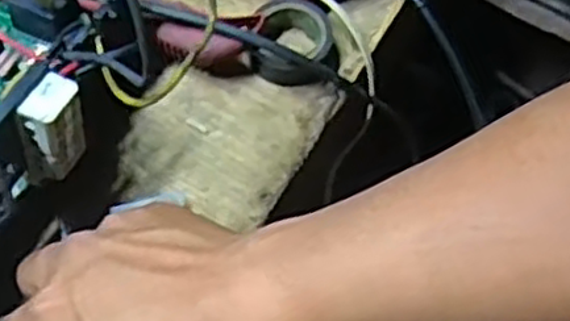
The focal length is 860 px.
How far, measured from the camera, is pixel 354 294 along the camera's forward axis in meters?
0.293

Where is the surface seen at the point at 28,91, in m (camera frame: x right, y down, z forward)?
(-0.116, -0.031, 0.390)

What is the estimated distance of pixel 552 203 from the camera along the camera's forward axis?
9.87 inches

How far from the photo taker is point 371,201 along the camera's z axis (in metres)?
0.302

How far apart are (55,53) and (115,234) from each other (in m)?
0.102

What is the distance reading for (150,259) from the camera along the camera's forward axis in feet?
1.135

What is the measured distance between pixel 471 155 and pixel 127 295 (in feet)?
0.481

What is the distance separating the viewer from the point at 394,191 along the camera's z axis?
298 mm

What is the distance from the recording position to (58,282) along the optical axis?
0.349m

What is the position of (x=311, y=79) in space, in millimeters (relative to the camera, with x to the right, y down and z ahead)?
(15, -47, 496)

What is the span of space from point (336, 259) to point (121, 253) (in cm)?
10.1

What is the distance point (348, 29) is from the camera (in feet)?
1.657

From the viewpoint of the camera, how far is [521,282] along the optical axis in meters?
0.259

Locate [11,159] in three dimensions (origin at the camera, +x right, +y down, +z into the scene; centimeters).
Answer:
(-13.2, 0.0, 41.4)

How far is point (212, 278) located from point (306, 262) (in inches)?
1.73

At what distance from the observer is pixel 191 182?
0.470 metres
